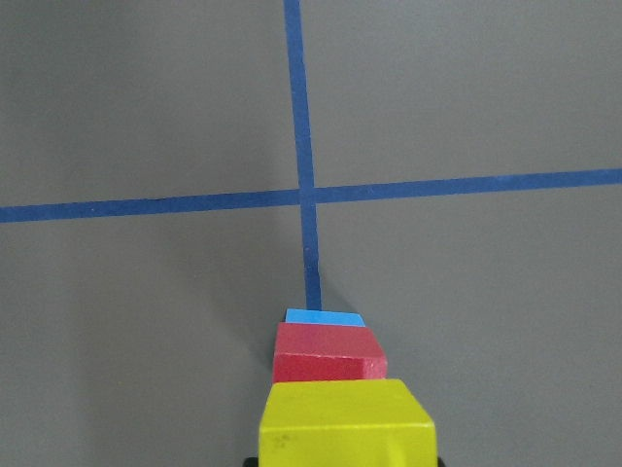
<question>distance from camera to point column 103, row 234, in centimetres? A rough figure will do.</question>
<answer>29 centimetres.</answer>
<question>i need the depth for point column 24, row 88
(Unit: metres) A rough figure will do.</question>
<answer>0.28 metres.</answer>
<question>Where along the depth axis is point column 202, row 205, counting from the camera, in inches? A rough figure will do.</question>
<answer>11 inches.</answer>
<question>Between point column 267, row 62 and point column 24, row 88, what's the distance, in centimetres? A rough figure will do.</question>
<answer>15 centimetres.</answer>
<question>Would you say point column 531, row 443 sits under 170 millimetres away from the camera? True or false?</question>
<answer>False.</answer>
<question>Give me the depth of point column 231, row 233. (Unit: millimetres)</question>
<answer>289 millimetres.</answer>
